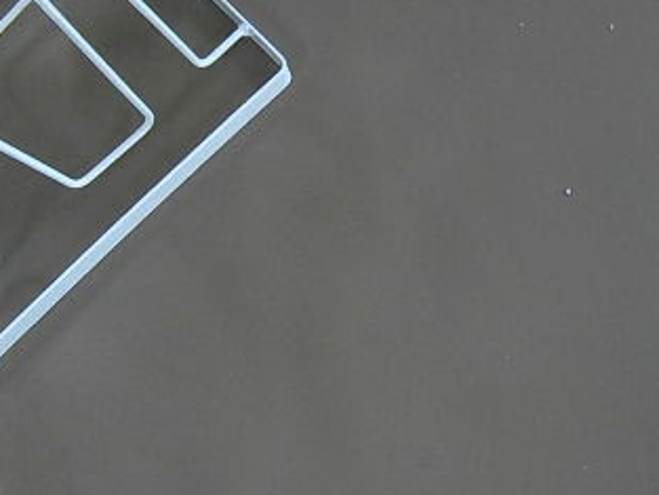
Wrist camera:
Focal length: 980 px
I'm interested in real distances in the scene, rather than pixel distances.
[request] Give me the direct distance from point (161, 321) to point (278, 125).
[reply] roughly 9.7cm
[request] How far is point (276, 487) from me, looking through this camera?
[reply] Roughly 39.6cm from the viewpoint.
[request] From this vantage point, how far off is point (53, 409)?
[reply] Its depth is about 41.2cm.
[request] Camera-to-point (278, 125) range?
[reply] I'd estimate 42.8cm.
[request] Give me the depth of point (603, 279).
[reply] Point (603, 279) sits about 39.9cm away.
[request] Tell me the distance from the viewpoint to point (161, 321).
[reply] 41.5cm, roughly.
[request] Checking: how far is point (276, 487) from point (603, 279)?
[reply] Somewhere around 15.9cm.
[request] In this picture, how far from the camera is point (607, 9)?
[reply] Close to 42.3cm.
